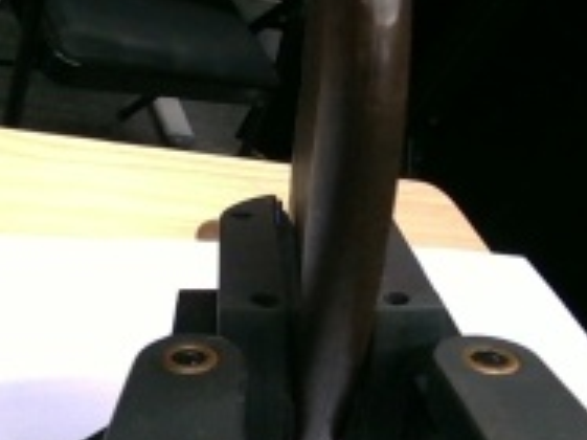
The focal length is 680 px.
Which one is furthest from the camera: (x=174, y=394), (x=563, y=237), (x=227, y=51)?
(x=563, y=237)

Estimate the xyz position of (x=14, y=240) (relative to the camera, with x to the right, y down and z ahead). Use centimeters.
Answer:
(-12.1, 0.9, 28.9)

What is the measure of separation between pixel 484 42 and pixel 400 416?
4.315 feet

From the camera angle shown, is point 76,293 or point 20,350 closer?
point 20,350

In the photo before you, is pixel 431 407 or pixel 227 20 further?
pixel 227 20

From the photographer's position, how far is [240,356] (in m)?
0.08

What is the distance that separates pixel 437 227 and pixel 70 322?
31.8 cm

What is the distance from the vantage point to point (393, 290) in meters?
0.09

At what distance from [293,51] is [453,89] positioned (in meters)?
0.36

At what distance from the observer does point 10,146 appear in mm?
359

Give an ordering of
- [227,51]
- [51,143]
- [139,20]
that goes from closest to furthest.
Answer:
1. [51,143]
2. [139,20]
3. [227,51]

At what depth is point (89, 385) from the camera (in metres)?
0.26

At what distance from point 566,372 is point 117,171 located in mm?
307

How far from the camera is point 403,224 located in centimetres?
49.8

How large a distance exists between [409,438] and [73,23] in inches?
34.63

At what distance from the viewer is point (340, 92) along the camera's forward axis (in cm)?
6.6

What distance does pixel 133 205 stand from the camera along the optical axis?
1.198 feet

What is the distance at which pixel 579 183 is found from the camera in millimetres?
1225

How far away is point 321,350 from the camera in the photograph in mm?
79

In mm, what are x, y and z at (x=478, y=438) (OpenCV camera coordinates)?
(18, 21, 65)

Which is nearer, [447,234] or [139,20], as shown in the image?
[447,234]

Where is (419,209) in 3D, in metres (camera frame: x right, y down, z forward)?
(0.095, -0.008, 0.529)

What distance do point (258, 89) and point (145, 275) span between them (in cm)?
77.8
